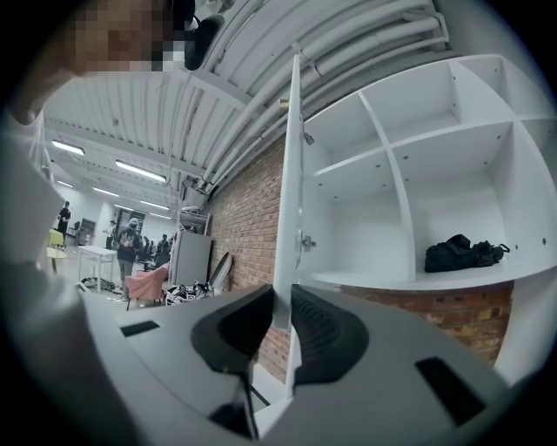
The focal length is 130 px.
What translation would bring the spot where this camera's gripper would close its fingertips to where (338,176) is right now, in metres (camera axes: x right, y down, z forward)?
(0.198, -0.193, 0.286)

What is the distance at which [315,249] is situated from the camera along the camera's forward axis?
43.0 centimetres

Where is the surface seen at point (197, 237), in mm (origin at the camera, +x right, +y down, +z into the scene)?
(-1363, 290, 1950)

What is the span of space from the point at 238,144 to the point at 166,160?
6.524 feet

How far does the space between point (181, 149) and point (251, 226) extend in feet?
7.147

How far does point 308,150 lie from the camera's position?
0.499 metres

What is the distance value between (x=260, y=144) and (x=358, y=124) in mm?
1230

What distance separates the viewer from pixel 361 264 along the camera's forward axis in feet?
1.430

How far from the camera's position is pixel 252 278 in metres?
1.075

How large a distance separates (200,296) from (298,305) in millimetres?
1355

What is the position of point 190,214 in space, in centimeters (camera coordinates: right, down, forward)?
(-183.0, -10.4, 237.9)

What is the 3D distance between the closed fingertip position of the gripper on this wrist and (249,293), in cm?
2.5

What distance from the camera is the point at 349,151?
579mm

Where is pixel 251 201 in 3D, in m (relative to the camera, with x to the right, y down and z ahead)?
(-0.317, -0.201, 1.425)

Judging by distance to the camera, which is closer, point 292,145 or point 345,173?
point 292,145

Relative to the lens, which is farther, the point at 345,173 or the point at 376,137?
the point at 376,137

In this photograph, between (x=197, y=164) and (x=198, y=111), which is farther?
(x=197, y=164)

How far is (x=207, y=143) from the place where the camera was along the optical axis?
1856 mm

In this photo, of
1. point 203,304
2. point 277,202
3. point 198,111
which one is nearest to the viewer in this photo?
point 203,304

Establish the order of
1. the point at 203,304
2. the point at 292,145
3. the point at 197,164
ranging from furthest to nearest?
the point at 197,164 → the point at 292,145 → the point at 203,304

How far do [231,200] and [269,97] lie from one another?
146.0 centimetres

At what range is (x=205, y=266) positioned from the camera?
1.969 meters

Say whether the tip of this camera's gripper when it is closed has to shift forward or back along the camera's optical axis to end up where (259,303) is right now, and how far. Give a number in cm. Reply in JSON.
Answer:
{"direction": "back", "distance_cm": 1.8}

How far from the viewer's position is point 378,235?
418 millimetres

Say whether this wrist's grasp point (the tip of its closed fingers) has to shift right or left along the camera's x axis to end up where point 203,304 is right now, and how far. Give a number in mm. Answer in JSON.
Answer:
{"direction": "left", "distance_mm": 40}

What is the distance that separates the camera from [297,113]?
13.2cm

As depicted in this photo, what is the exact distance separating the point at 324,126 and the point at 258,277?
109.9 centimetres
